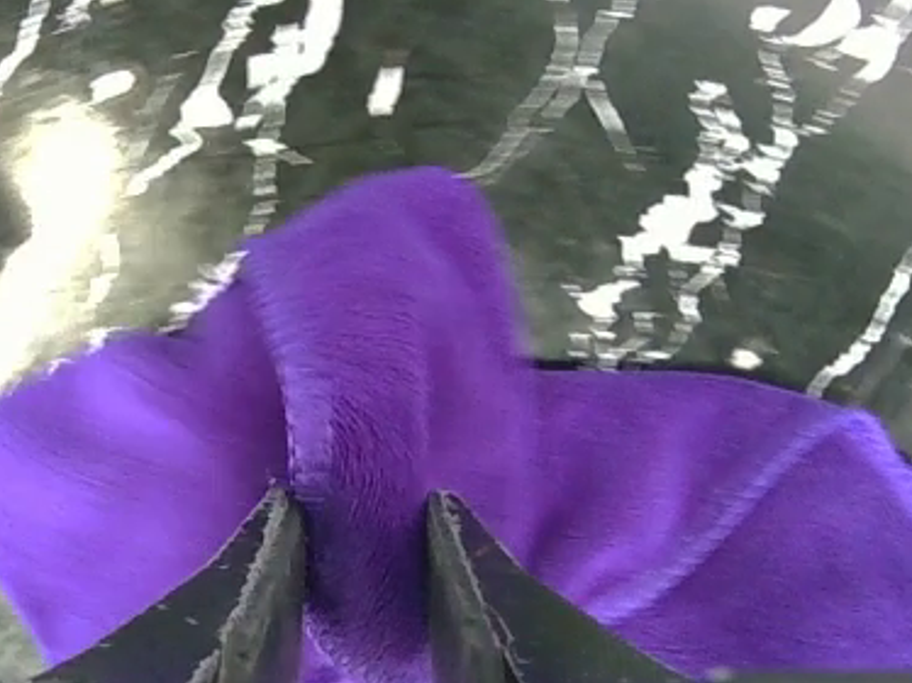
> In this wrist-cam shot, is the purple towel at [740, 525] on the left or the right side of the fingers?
right
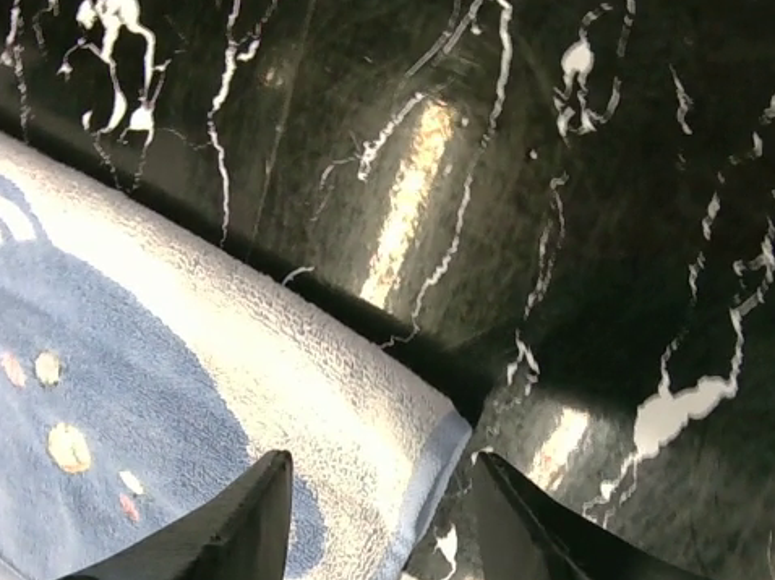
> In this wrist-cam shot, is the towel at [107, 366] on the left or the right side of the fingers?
left
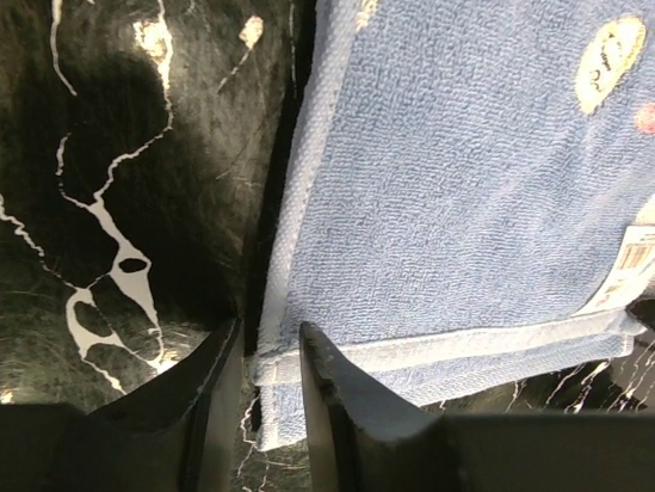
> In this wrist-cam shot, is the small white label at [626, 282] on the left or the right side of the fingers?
right
